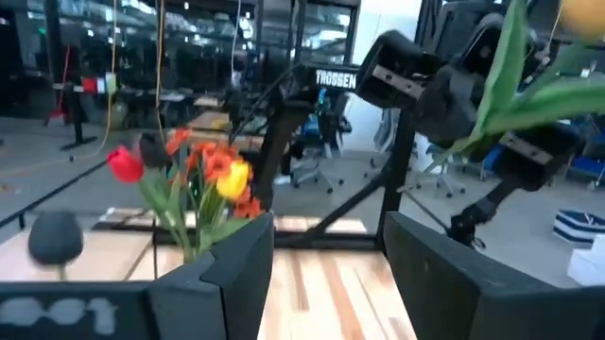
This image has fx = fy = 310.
**Question:** For the TCP to reach the dark tulip @ 55,242, what translation is needed in the TCP frame?
**Answer:** 20.0 centimeters left, 7.3 centimeters down and 10.2 centimeters forward

